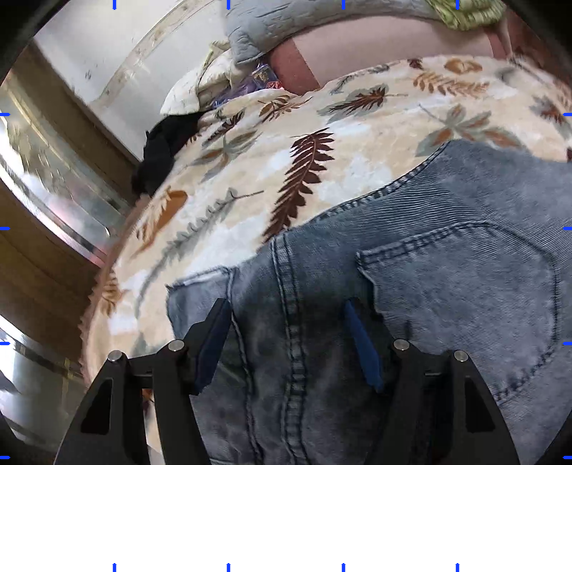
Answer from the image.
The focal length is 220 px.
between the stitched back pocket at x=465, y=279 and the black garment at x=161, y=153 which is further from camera The black garment.
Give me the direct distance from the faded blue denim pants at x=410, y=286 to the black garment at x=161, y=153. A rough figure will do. 68 centimetres.
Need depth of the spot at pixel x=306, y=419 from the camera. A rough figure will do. 7 centimetres.
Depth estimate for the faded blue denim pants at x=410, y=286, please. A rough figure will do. 9 centimetres.
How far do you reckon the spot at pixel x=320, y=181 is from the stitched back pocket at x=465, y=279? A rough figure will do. 17 centimetres.
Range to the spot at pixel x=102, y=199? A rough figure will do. 74 centimetres.
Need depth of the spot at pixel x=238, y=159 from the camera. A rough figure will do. 34 centimetres.
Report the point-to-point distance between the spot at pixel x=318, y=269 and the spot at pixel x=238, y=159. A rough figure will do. 28 centimetres.
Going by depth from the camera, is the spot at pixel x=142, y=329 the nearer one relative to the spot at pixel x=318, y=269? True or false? False.
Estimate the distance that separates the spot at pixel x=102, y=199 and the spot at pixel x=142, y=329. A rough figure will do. 91 centimetres.
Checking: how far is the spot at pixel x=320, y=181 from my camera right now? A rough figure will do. 22 centimetres.
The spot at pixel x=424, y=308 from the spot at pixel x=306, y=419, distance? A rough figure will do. 7 centimetres.
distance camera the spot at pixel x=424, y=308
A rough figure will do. 8 centimetres.
